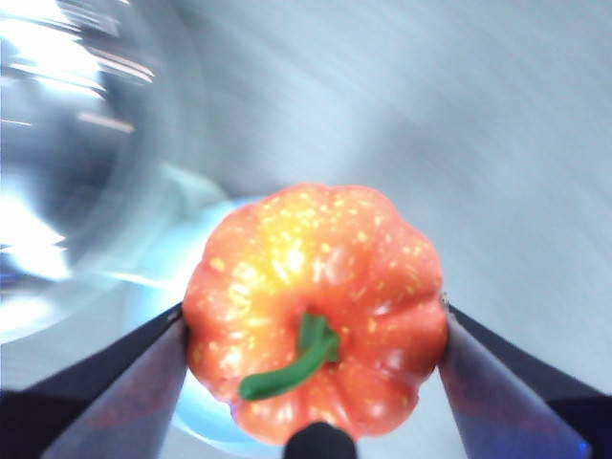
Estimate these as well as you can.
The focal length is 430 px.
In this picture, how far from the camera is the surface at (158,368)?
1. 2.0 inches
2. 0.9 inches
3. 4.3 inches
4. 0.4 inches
3
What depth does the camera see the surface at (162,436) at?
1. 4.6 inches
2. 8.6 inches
1
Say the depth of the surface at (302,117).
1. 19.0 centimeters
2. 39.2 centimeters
2
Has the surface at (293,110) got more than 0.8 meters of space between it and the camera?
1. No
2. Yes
1
